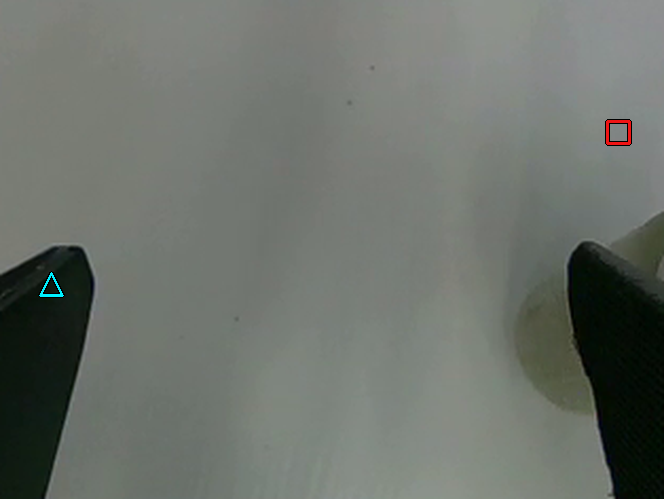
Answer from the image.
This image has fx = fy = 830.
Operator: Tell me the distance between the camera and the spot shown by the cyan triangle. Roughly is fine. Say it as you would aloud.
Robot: one hundred thirty millimetres
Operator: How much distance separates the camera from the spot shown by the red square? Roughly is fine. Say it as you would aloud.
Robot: four hundred fifty-five millimetres
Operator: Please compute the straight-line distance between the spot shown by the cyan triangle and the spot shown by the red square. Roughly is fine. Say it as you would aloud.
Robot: three hundred eighty-nine millimetres
